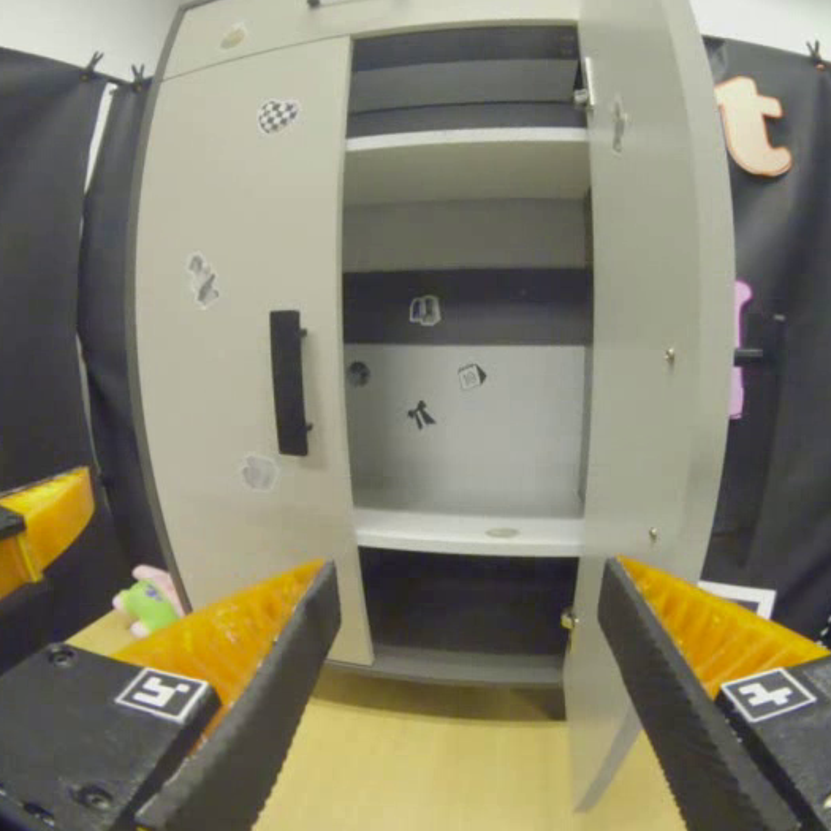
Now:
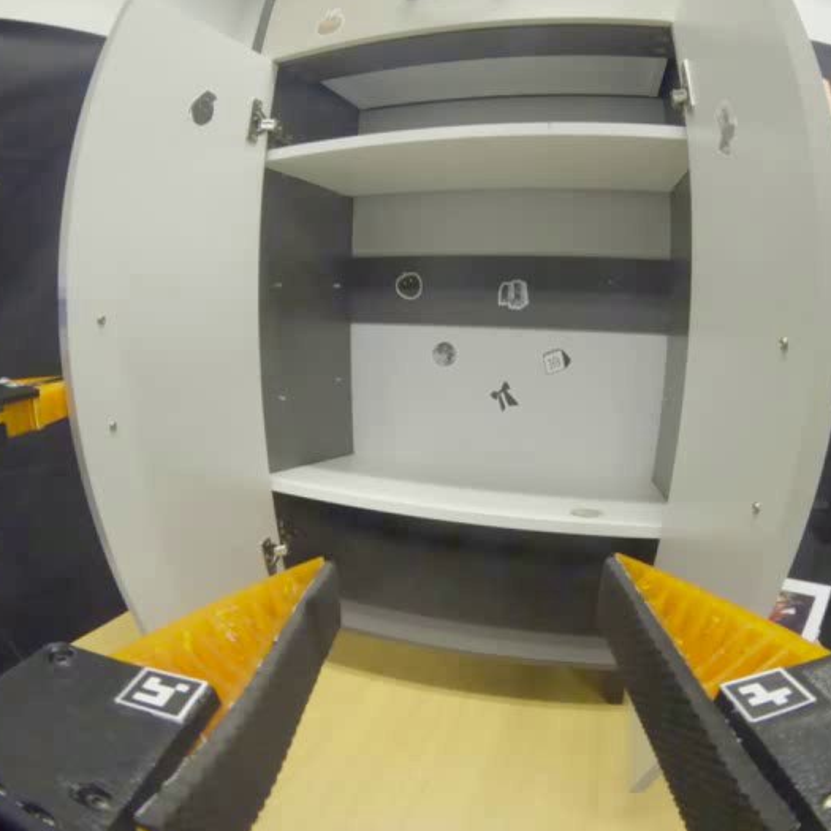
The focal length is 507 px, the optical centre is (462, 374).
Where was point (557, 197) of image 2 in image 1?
[468, 208]
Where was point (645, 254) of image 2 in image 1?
[559, 262]
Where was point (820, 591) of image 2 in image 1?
[764, 596]
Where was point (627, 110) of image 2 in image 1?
[535, 115]
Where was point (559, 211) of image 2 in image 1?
[470, 222]
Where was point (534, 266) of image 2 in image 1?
[446, 280]
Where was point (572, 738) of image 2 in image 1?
[517, 756]
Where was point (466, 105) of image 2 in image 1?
[376, 117]
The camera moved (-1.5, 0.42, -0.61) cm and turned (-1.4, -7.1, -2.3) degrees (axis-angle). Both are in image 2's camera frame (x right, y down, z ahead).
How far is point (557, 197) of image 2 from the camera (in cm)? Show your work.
Same point in image 1: (468, 208)
Lens distortion: too large to triangulate
Depth by eye ≈ 30.2 cm
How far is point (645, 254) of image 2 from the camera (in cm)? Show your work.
Same point in image 1: (559, 262)
Lens distortion: too large to triangulate
Depth by eye ≈ 29.5 cm
